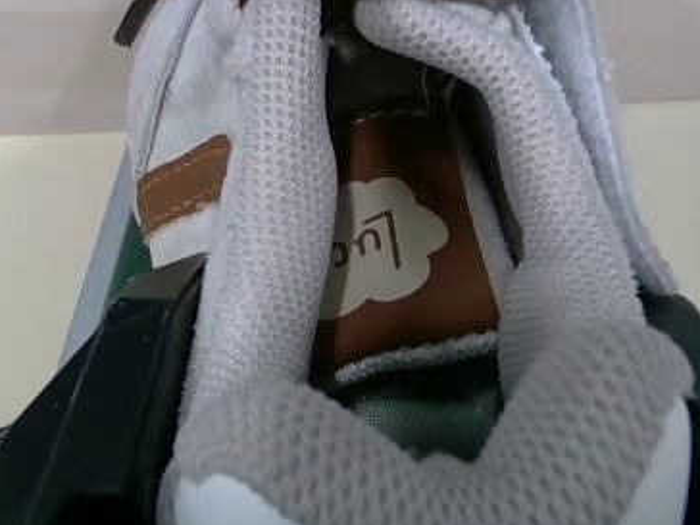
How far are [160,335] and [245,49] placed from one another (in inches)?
1.24

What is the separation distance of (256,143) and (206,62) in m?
0.036

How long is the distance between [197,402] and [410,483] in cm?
2.0

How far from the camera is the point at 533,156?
7.5 cm

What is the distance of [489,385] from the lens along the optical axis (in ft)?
0.262

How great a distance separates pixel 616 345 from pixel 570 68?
0.112 ft

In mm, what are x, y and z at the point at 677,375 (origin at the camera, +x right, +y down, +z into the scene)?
(27, 9, 63)

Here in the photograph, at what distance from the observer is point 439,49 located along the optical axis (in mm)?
77

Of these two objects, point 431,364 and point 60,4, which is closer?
point 431,364

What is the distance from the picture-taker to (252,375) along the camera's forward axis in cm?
6.5

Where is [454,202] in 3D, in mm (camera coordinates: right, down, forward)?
(11, -7, 85)

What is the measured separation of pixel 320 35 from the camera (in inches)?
3.18

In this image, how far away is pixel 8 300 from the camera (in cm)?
22.6

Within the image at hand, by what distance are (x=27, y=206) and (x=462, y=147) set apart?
0.206 m

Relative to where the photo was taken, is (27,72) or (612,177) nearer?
(612,177)

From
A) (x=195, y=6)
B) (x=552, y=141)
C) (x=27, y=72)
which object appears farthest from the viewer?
(x=27, y=72)

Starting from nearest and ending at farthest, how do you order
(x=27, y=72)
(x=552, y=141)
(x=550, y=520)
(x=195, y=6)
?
1. (x=550, y=520)
2. (x=552, y=141)
3. (x=195, y=6)
4. (x=27, y=72)

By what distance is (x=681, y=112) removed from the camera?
0.255 meters

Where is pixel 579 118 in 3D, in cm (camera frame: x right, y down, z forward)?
(2.5, -1.6, 8.2)

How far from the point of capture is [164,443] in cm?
6.2

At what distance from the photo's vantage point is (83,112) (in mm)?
283

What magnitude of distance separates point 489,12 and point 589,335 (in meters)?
0.036
